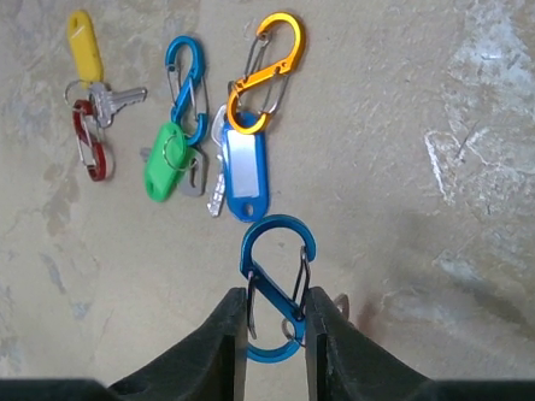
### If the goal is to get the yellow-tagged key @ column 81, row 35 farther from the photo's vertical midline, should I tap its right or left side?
Right

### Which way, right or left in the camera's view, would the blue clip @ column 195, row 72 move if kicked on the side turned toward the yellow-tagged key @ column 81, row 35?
Right

